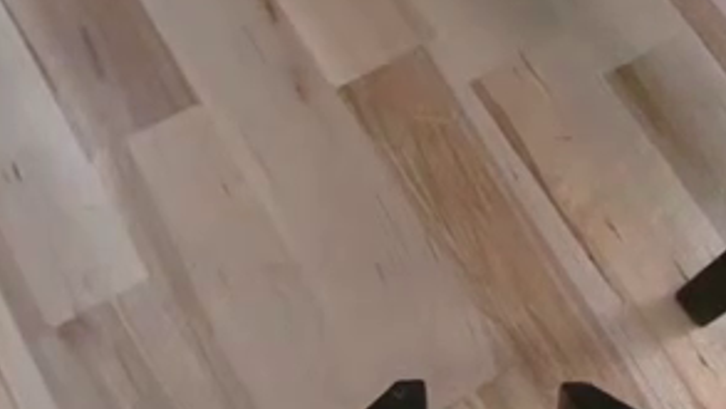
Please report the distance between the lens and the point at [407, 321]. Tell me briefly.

The point at [407, 321] is at a depth of 269 mm.

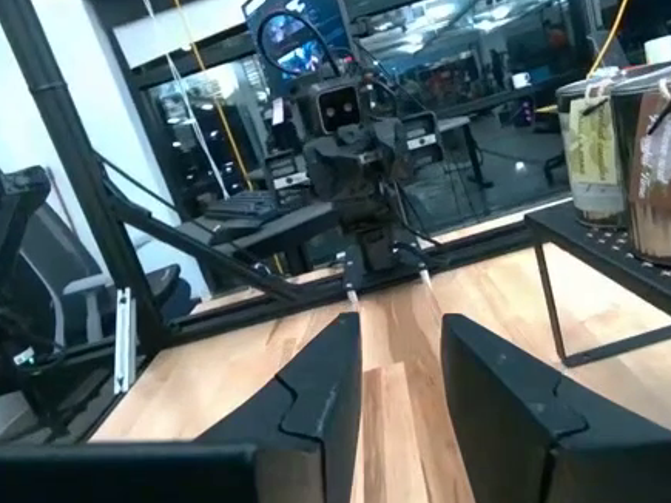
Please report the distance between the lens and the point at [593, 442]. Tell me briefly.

The point at [593, 442] is at a depth of 54 mm.

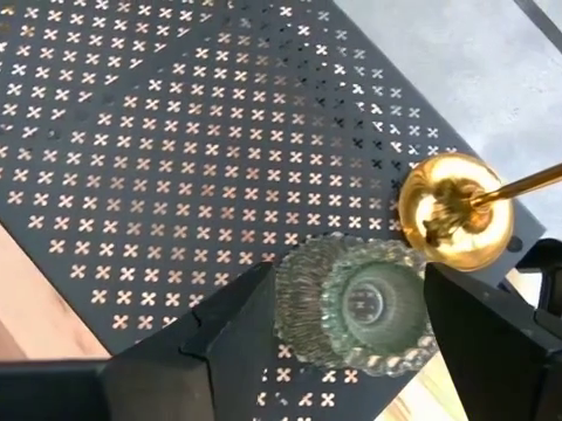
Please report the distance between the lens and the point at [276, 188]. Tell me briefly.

The point at [276, 188] is at a depth of 204 mm.

